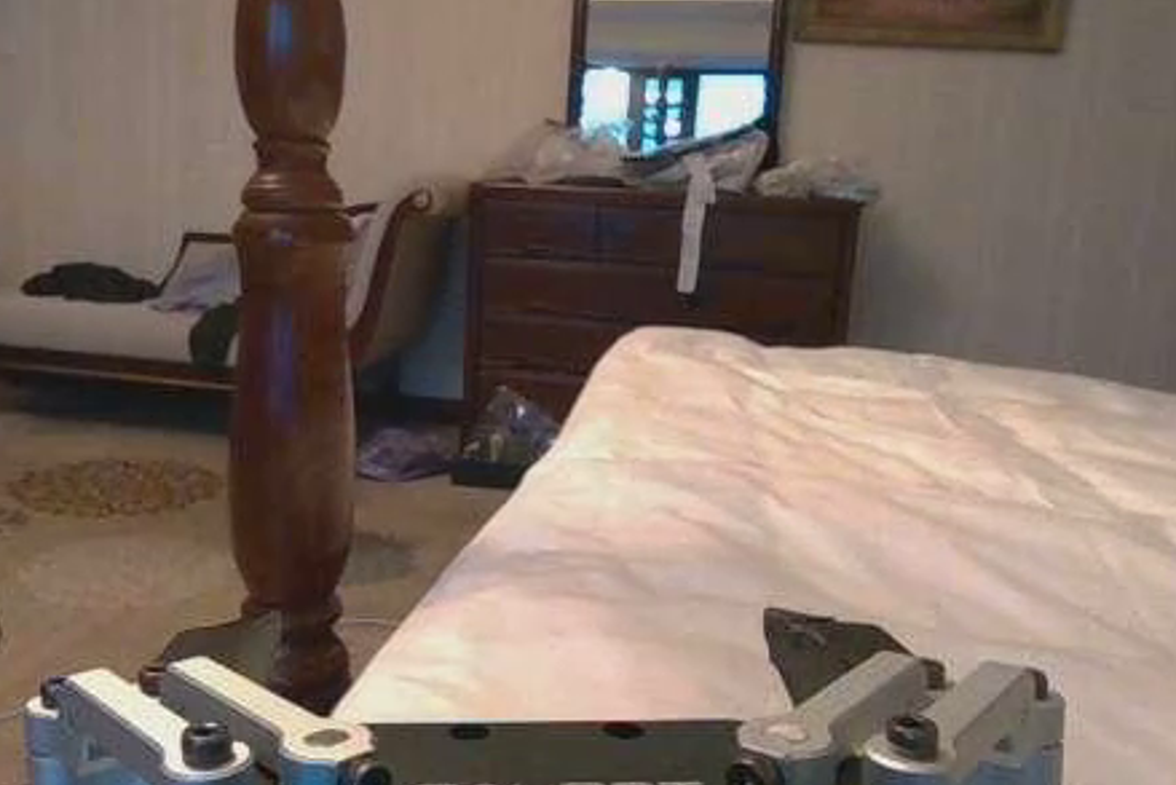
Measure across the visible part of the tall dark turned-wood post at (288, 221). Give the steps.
Actual size ~ 7.7 cm
Edge pixels: (239, 221), (346, 221)
Apparent size = 346 - 239 = 107 px
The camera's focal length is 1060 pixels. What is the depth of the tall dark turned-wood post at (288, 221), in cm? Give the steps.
Depth = focal length * actual size / apparent size = 1060 * 7.7 / 107 = 76.3 cm
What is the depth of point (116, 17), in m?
3.947
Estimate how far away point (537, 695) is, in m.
0.509
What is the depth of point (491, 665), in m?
0.538
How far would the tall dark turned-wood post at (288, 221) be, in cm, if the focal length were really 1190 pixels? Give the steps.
Depth = focal length * actual size / apparent size = 1190 * 7.7 / 107 = 85.6 cm
